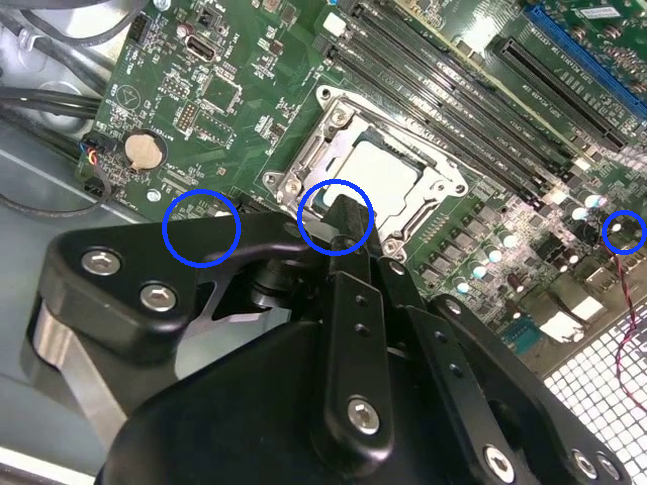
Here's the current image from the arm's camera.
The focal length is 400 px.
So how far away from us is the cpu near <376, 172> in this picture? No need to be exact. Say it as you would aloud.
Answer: two hundred twenty-one millimetres
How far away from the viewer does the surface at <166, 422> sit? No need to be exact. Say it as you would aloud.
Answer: fifty-five millimetres
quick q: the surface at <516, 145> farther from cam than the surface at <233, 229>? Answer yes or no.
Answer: yes
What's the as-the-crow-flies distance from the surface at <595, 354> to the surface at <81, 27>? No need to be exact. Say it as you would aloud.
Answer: three hundred forty-three millimetres
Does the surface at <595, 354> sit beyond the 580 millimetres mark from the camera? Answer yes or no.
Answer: no
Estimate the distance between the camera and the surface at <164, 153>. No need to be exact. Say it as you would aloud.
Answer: two hundred twenty-two millimetres
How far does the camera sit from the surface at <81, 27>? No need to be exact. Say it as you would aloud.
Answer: two hundred eight millimetres
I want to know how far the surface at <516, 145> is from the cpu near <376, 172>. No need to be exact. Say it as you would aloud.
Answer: seventy-nine millimetres
